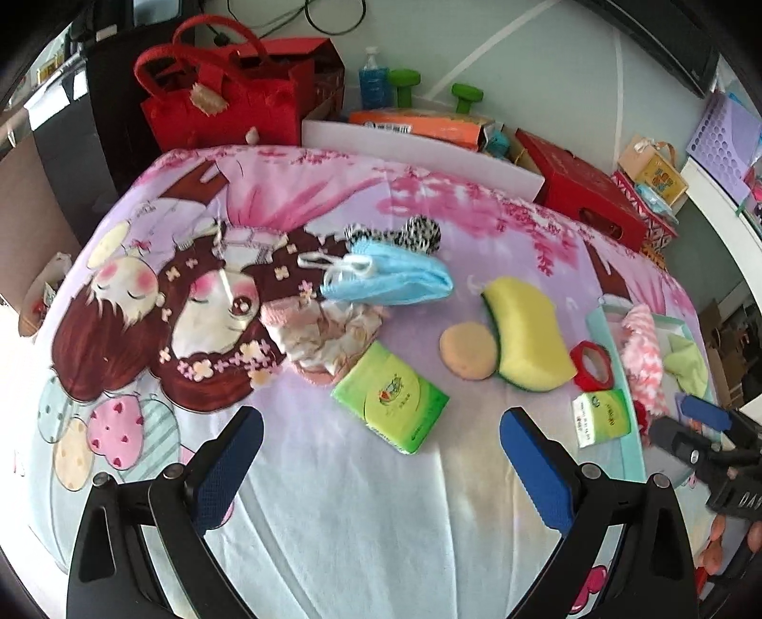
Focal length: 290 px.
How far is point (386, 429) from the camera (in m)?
0.17
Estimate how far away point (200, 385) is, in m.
0.18
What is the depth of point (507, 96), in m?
0.49
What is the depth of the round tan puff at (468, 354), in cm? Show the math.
Physical size ≈ 4.7 cm
Endpoints: (468, 321), (468, 380)
Size in pixels = 380 - 321 = 59 px
Distance from the camera = focal length · physical size / size in pixels = 290 · 4.7 / 59 = 23.1 cm
